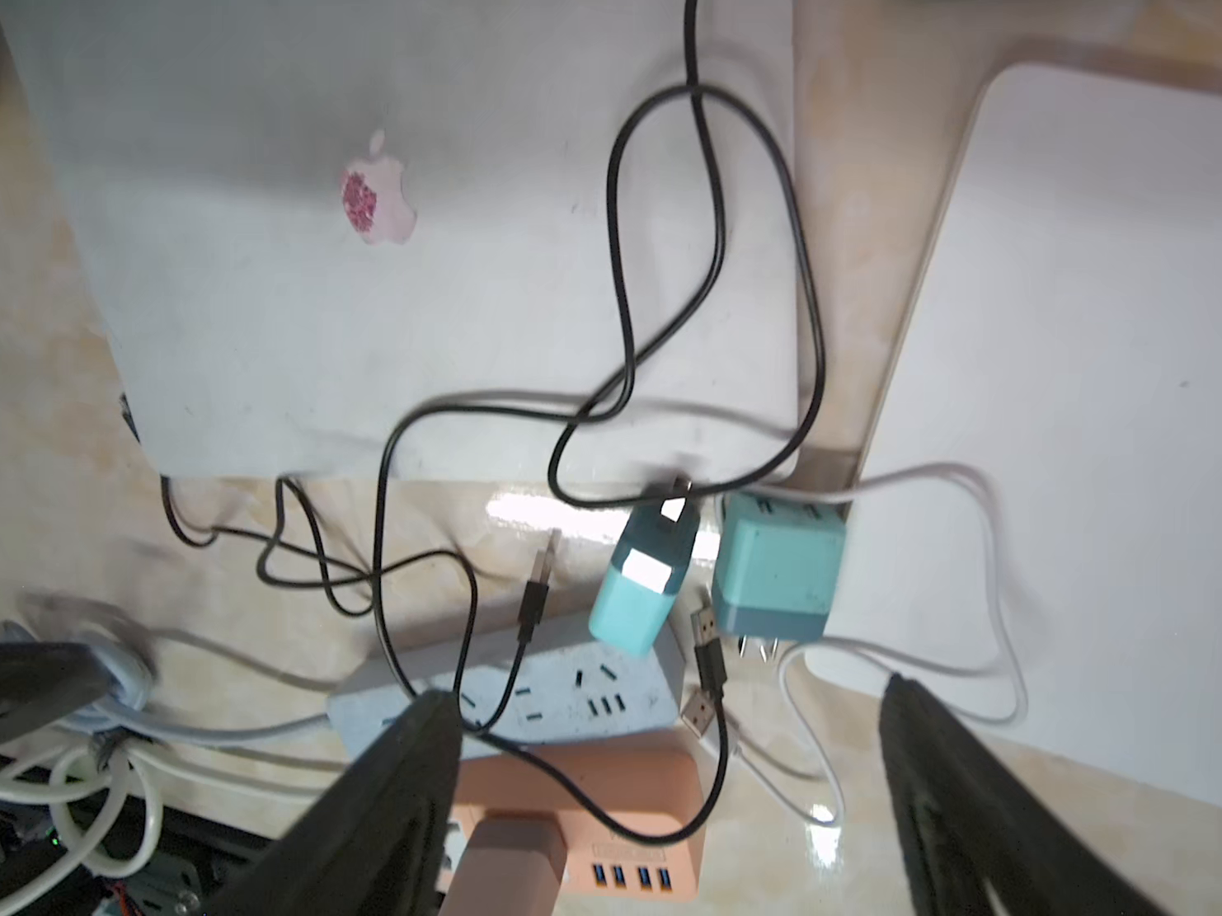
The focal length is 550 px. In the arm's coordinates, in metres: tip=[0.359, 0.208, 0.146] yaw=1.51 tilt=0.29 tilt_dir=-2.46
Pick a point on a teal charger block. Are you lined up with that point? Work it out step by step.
Teal charger block: pixel (782, 542)
Spot straight below the gripper: (735, 470)
Offset right in the image ≈ 0.018 m
Offset up in the image ≈ -0.019 m
Image right, in the arm's axes = (cos(yaw), sin(yaw)) = (cos(1.51), sin(1.51)) = (0.061, 0.998)
Image up, in the arm's axes = (-sin(yaw), cos(yaw)) = (-0.998, 0.061)
Move = offset right × image right + offset up × image up = 0.018 × (0.061, 0.998) + (-0.019) × (-0.998, 0.061) = (0.020, 0.017) m
New position = tip + move = (0.359, 0.208) + (0.020, 0.017) = (0.379, 0.225) m
Distance to move = √(0.020² + 0.017²) = 0.026 m
Lined up (within 0.02 m)? 0.026 ≥ 0.02, so no
